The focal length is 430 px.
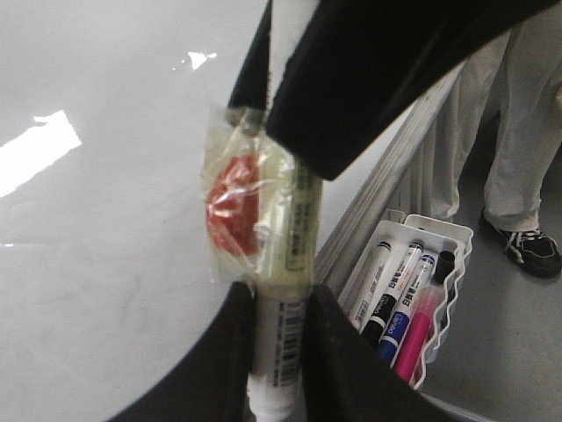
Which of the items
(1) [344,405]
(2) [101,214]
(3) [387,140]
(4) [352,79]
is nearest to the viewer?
(1) [344,405]

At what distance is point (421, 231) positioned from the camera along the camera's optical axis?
18.09 inches

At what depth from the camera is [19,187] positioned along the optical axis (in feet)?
0.578

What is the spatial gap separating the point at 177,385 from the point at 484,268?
1.327m

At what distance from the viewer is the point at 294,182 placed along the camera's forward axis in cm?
9.2

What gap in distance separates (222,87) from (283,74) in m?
0.174

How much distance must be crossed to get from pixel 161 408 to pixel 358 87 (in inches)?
2.62

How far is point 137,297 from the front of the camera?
176 mm

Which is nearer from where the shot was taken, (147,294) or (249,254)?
(249,254)

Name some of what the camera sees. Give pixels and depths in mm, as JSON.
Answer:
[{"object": "marker", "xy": [285, 238], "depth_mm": 95}, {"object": "white tray", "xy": [457, 242], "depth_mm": 442}]

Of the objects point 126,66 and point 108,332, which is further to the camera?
point 126,66

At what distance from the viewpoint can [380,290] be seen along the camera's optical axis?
1.370 ft

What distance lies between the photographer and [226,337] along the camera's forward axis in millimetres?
85

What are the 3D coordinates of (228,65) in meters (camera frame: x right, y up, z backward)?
(-0.033, 0.080, -0.270)

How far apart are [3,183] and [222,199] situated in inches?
4.66

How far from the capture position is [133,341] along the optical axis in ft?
0.550

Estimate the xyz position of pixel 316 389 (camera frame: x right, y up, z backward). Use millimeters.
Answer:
(7, -40, -90)

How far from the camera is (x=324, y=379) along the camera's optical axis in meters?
0.080
